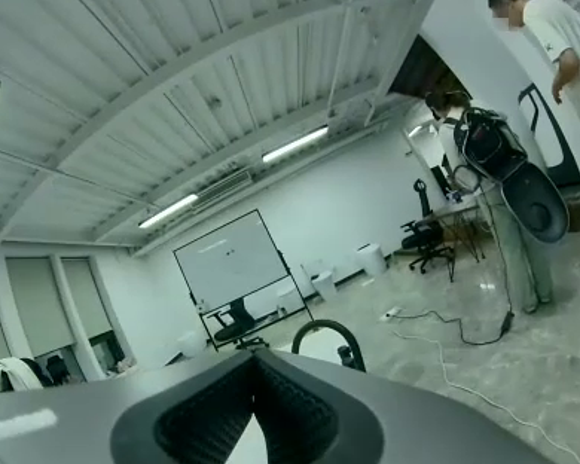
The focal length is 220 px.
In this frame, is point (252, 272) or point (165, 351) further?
point (165, 351)

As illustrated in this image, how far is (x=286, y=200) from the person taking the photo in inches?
182.33

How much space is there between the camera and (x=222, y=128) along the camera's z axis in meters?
2.781

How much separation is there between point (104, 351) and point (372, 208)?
5.819m

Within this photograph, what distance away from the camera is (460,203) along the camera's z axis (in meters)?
1.998

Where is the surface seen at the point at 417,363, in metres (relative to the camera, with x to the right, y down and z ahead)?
(0.902, 0.887, 1.342)

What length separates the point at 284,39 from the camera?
1894mm

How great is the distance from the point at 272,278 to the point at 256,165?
2459 mm

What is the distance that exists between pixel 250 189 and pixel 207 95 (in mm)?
2360

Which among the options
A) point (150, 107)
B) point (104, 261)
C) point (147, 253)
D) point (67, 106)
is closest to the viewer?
point (67, 106)

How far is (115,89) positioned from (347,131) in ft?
14.012

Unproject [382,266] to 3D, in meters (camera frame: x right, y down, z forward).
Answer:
(1.691, 0.618, 3.977)

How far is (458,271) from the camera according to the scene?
235.7cm

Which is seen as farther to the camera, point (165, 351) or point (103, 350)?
point (165, 351)

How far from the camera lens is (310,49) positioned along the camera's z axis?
2178 mm

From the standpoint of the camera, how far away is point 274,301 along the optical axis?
14.612 ft

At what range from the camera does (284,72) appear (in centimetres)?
234.9

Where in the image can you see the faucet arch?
(326, 333)
